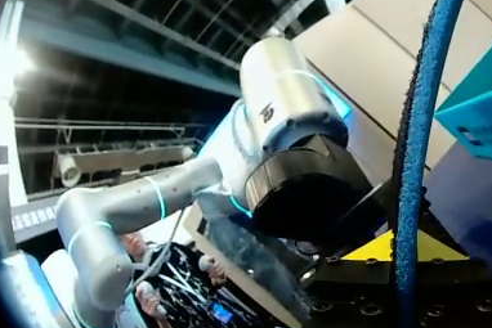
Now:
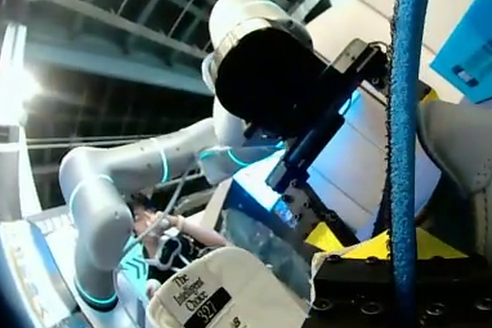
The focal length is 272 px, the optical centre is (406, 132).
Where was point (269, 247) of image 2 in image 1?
[252, 253]
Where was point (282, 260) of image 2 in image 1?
[264, 267]
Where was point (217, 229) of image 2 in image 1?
[200, 231]
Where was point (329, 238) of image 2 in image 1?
out of view
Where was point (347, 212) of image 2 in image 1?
hidden
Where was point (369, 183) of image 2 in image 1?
hidden
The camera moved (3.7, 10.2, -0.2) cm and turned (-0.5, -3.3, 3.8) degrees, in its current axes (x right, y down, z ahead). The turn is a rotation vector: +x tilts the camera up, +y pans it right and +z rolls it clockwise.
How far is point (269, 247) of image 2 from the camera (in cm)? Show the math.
Match in image 1: (252, 253)
Lens distortion: too large to triangulate
Depth ≈ 207.7 cm
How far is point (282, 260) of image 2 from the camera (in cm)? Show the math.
Match in image 1: (264, 267)
Lens distortion: too large to triangulate
Depth ≈ 208.6 cm
